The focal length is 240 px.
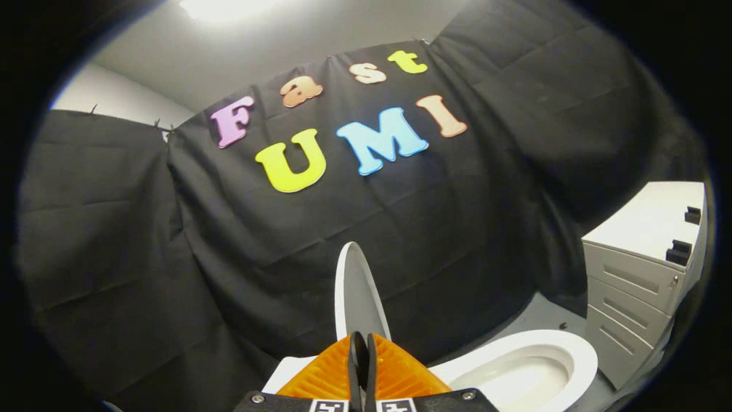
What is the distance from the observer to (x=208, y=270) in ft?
2.718

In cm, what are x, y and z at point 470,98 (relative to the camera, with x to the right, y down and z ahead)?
(54.9, -68.3, 107.2)

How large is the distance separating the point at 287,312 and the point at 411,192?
780mm

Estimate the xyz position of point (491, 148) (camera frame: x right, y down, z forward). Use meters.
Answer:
(0.618, -0.348, 1.042)

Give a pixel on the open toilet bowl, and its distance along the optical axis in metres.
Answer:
(527, 376), 0.280 metres

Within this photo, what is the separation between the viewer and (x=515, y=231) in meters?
1.007

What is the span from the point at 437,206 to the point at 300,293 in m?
0.715

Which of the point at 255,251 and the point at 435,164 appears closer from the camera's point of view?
the point at 255,251

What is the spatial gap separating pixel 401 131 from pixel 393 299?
2.796ft

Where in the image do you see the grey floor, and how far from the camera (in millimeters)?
(534, 314), 872 millimeters

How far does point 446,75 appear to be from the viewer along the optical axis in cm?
113.5

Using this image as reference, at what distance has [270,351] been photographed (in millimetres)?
801

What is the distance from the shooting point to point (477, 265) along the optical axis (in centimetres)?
96.3

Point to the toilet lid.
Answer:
[356, 293]

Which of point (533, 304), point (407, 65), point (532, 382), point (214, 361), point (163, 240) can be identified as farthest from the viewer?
point (407, 65)

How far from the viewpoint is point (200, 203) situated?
0.914 m

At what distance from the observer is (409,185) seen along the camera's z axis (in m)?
1.001

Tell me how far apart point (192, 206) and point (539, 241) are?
174.1cm

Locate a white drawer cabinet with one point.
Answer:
(637, 278)

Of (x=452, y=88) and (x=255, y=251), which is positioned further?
(x=452, y=88)

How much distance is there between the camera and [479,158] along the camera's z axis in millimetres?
1049
